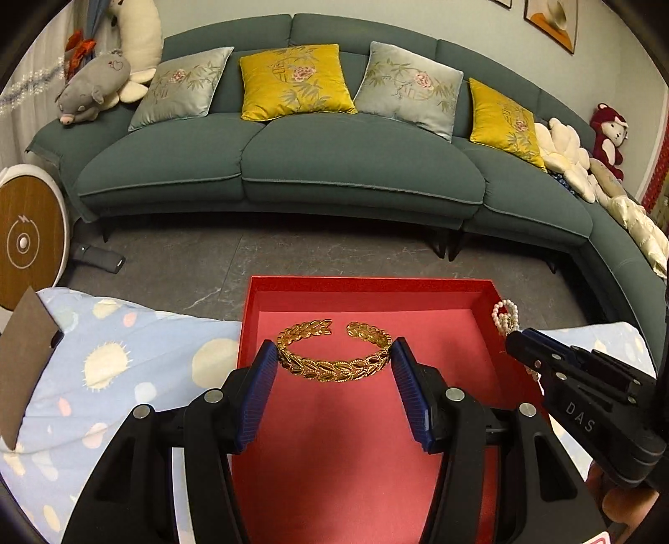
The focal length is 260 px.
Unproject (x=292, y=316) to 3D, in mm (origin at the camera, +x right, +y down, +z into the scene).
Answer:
(-42, 33, 242)

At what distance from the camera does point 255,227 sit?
0.95 meters

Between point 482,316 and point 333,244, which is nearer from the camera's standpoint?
point 482,316

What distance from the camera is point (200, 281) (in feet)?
2.47

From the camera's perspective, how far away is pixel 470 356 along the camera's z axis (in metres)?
0.23

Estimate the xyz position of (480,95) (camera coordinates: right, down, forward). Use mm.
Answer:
(666, -856, 823)

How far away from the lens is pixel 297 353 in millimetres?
218

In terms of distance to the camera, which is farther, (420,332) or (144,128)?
(144,128)

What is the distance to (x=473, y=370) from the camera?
0.22 meters

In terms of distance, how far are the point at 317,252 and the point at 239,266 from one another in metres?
0.27

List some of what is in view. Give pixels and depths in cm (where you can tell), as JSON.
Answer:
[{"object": "red box", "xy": [368, 289], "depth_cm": 23.4}, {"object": "blue planet-print cloth", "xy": [126, 377], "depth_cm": 17.0}, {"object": "pearl bracelet", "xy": [506, 318]}, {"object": "gold leaf-pattern bangle", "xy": [335, 368]}, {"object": "green sofa", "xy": [335, 168], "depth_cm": 61.4}]

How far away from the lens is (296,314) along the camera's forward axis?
24.4cm

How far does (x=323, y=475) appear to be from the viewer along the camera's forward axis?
0.15 m

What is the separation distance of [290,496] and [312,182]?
2.081ft

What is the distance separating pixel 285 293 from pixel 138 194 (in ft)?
2.37

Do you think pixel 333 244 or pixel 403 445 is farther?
pixel 333 244

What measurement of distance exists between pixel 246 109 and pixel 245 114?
0.089ft

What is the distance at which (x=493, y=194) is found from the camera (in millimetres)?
660
